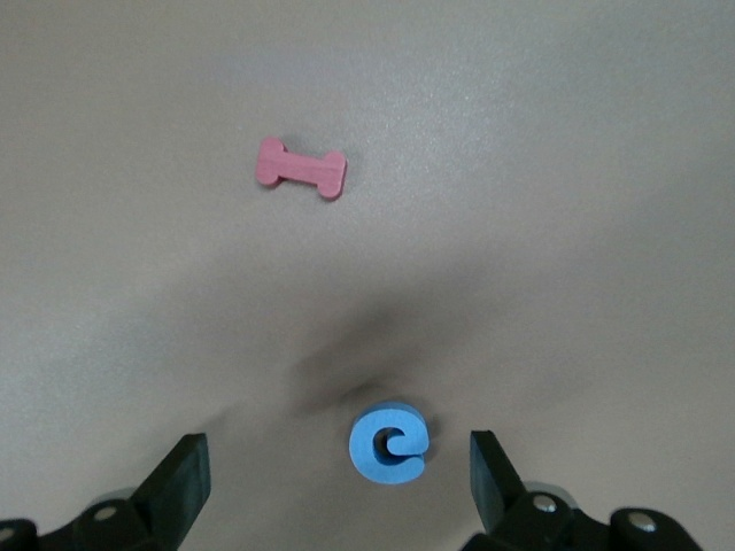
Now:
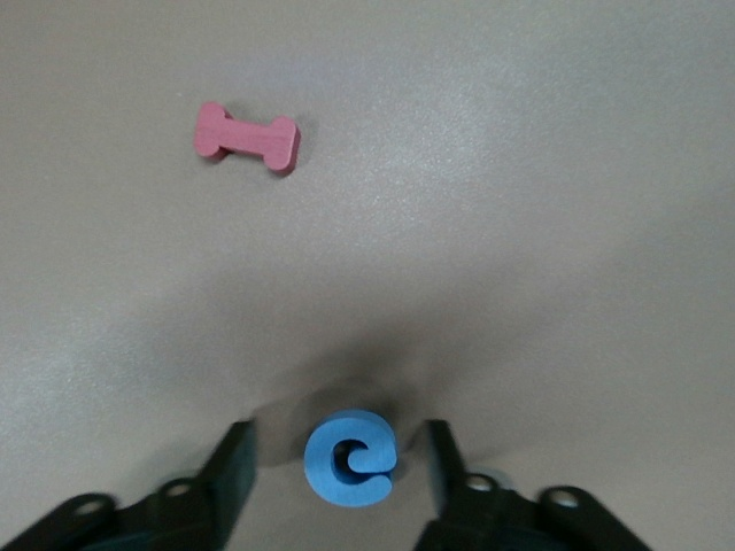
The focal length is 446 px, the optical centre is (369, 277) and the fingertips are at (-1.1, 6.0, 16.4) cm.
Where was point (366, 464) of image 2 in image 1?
[403, 448]
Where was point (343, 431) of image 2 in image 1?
[383, 421]
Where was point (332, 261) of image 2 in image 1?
[367, 268]
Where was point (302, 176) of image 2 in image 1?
[348, 200]
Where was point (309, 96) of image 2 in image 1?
[353, 130]
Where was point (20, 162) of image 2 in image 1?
[97, 187]
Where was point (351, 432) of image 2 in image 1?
[391, 421]
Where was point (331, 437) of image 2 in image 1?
[373, 426]
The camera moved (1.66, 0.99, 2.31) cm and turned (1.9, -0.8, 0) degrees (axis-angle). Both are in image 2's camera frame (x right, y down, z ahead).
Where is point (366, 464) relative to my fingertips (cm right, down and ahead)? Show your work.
In image 1: (403, 448)
Lens distortion: small
Without the rotation = (403, 448) rotated by (-1.9, 0.8, 0) degrees = (410, 465)
Parallax in x = 410 - 366 = 44 px
Pixels from centre = 410 - 369 = 41 px
Depth = (focal length * move right - pixels from centre * move ahead) / parallax = (446 * 1.66 - 41 * 2.31) / 44 = (740.36 - 94.71) / 44 = 645.65 / 44 = 14.7 cm
Right of the camera = (x - centre x) * depth / focal length = (366 - 369) * 14.7 / 446 = -0.1 cm
Down from the camera = (y - centre y) * depth / focal length = (464 - 277) * 14.7 / 446 = 6.2 cm
Offset = (right, down, depth) - fingertips = (-0.1, 6.2, 14.7) - (-1.1, 6.0, 16.4) = (1.0, 0.2, -1.7) cm
Between the fingers? yes
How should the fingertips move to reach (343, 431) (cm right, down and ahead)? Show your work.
In image 1: (383, 421)
Lens distortion: small
Without the rotation = (383, 421) rotated by (-1.9, 0.8, 0) degrees = (389, 438)
Parallax in x = 389 - 343 = 46 px
Pixels from centre = 389 - 369 = 20 px
Depth = (focal length * move right - pixels from centre * move ahead) / parallax = (446 * 1.66 - 20 * 2.31) / 46 = (740.36 - 46.2) / 46 = 694.16 / 46 = 15.1 cm
Right of the camera = (x - centre x) * depth / focal length = (343 - 369) * 15.1 / 446 = -0.9 cm
Down from the camera = (y - centre y) * depth / focal length = (431 - 277) * 15.1 / 446 = 5.2 cm
Offset = (right, down, depth) - fingertips = (-0.9, 5.2, 15.1) - (-1.1, 6.0, 16.4) = (0.2, -0.8, -1.3) cm
Between the fingers? yes
